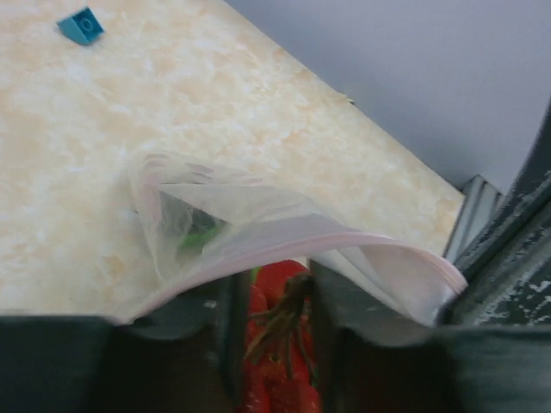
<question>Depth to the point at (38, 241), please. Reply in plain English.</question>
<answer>12.4 in or so.</answer>
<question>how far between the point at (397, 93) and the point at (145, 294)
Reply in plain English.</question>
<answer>Straight line: 19.5 in.</answer>
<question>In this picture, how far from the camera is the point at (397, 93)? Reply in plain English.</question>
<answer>The camera is 23.8 in from the point at (397, 93).</answer>
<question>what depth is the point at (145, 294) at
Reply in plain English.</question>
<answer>It's roughly 12.8 in from the lens.</answer>
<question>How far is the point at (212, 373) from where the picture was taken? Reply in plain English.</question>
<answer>Its depth is about 2.5 in.</answer>
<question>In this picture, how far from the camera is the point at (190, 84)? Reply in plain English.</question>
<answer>Around 18.9 in.</answer>
